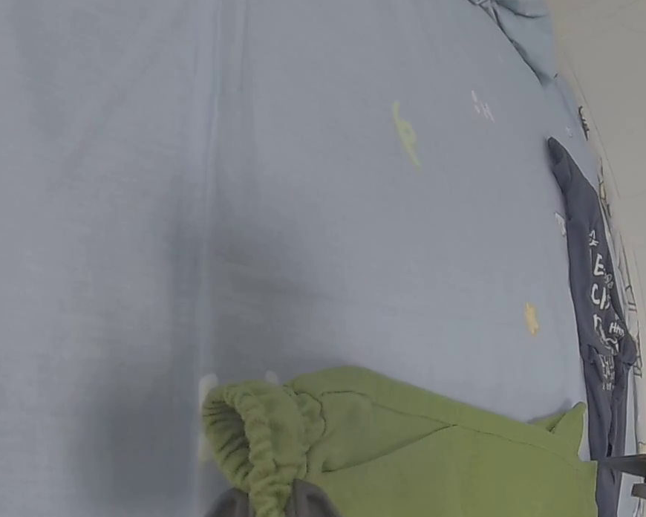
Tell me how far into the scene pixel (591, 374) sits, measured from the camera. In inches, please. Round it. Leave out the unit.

18

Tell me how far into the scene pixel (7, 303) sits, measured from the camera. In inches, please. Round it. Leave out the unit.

4

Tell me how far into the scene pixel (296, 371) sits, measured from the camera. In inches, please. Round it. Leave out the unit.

7

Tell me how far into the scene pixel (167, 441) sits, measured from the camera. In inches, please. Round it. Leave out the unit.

5

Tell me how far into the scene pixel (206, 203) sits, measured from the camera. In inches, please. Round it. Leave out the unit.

6

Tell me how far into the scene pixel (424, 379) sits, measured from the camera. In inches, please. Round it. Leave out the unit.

9

